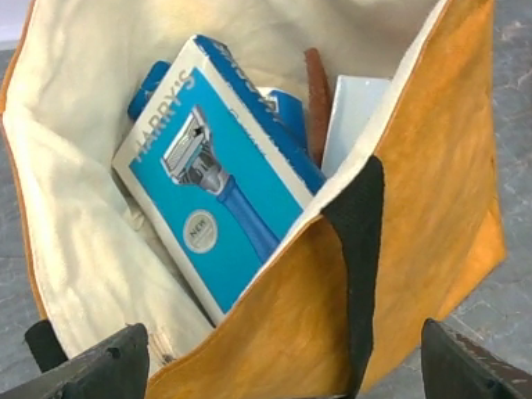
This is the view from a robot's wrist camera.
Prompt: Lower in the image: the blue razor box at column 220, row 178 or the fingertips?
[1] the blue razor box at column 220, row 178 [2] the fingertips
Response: 2

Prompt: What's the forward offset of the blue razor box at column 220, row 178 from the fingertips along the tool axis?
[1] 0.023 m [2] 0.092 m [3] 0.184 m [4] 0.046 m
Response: 3

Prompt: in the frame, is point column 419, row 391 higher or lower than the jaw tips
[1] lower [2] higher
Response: 1

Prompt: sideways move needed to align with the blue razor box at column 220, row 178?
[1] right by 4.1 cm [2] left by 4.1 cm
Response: 2

